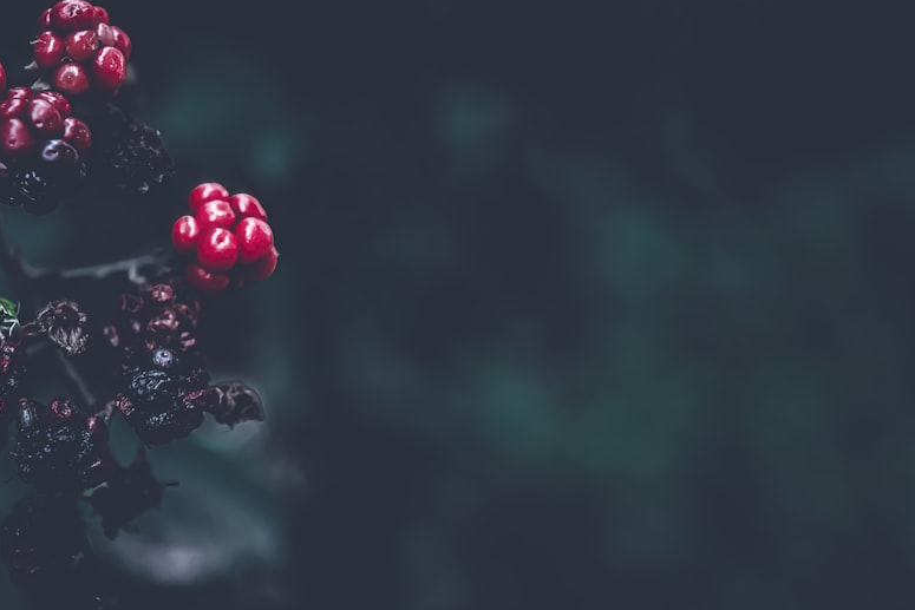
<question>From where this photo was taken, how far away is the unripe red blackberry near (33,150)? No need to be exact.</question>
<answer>17 cm.</answer>
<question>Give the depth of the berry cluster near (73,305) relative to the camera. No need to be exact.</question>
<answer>19 cm.</answer>
